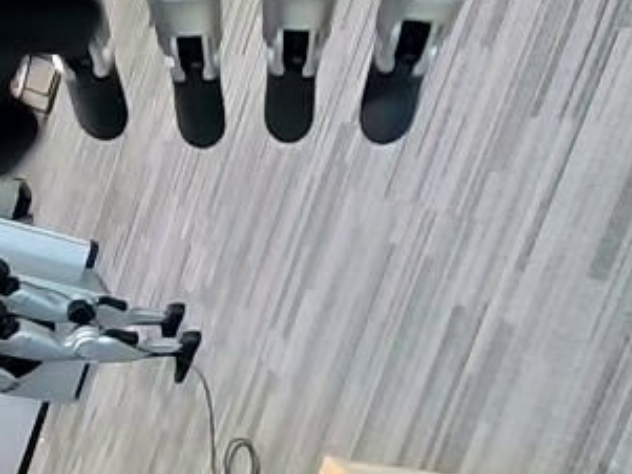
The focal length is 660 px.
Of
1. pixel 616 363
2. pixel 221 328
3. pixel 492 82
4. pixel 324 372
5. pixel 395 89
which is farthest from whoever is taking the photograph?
pixel 221 328

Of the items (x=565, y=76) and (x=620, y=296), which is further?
(x=565, y=76)

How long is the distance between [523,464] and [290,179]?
0.89 m

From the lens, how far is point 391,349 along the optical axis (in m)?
1.19

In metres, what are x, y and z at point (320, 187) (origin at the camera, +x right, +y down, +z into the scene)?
(0.007, -0.111, 1.507)

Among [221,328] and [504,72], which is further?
[221,328]

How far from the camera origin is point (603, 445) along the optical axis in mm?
848

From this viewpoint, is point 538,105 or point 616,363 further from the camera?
point 538,105

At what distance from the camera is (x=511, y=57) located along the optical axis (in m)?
1.11

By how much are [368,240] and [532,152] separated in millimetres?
377

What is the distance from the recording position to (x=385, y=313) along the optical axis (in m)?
1.23

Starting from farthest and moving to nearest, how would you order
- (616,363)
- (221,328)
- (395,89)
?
(221,328) → (616,363) → (395,89)

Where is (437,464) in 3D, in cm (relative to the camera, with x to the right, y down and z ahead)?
(18.0, 34.6, 104.7)

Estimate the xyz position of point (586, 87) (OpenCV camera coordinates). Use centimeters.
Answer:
(36.9, -20.8, 99.0)

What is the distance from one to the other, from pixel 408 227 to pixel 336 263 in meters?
0.21

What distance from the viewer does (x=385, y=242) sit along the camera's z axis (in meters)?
1.28

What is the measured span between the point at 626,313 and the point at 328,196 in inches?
28.43

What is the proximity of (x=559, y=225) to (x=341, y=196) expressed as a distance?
1.789 ft

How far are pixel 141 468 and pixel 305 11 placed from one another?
2023 mm

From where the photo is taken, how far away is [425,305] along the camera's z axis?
115.2cm

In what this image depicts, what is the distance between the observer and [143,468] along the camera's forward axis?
1939mm

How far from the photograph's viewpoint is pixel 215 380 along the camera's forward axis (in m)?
1.71

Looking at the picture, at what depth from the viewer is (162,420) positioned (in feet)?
6.24
